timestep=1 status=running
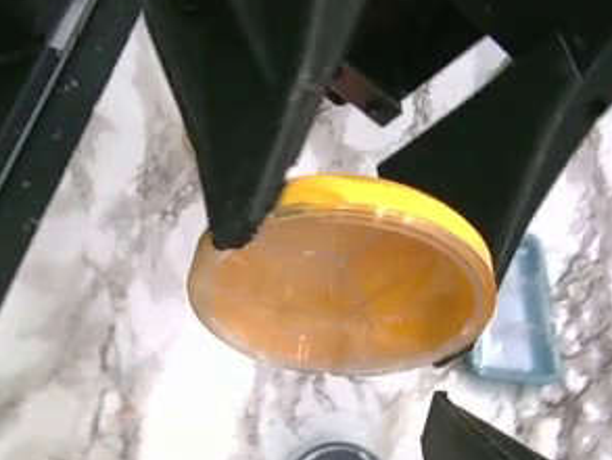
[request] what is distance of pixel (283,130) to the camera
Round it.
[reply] about 0.18 metres
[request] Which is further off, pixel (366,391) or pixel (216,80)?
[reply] pixel (366,391)
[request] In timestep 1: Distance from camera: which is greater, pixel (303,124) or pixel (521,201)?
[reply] pixel (521,201)
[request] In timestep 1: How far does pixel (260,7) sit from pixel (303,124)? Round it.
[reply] about 0.03 metres
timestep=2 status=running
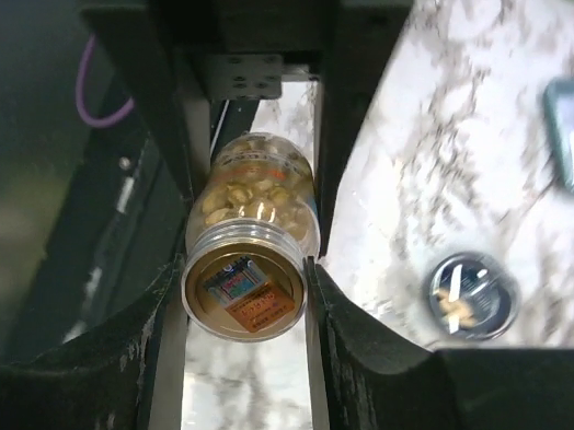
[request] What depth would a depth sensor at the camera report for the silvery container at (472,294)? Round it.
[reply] about 0.37 metres
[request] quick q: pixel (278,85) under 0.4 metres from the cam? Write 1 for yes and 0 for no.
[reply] 1
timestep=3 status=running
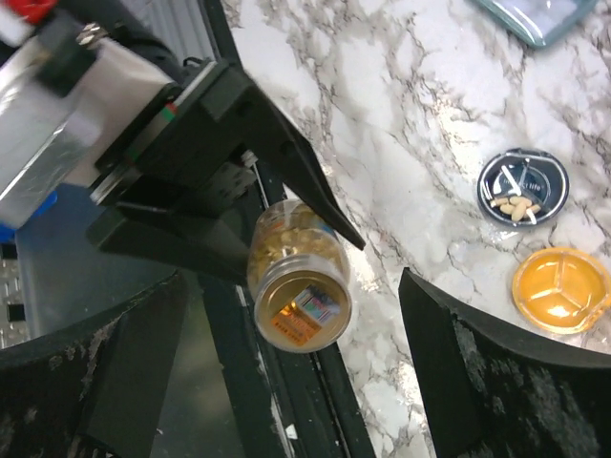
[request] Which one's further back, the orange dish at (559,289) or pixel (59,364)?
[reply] the orange dish at (559,289)
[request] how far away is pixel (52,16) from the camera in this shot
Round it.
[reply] about 0.10 metres
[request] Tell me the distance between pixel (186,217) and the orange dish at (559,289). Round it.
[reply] about 0.32 metres
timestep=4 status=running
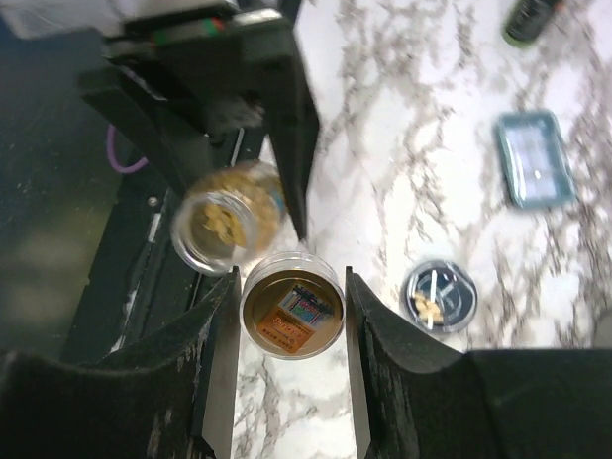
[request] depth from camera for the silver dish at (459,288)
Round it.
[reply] about 0.40 metres
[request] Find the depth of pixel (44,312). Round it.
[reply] about 0.44 metres
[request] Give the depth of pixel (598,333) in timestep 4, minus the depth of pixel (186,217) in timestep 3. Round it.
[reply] 0.18 metres
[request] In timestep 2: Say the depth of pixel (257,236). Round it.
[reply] about 0.13 metres
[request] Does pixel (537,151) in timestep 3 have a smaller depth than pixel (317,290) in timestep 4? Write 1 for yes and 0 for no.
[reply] 0
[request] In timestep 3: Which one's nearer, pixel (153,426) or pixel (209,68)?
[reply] pixel (153,426)
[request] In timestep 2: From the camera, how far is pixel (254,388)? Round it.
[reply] about 0.37 metres
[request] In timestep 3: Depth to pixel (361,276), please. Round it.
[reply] about 0.42 metres
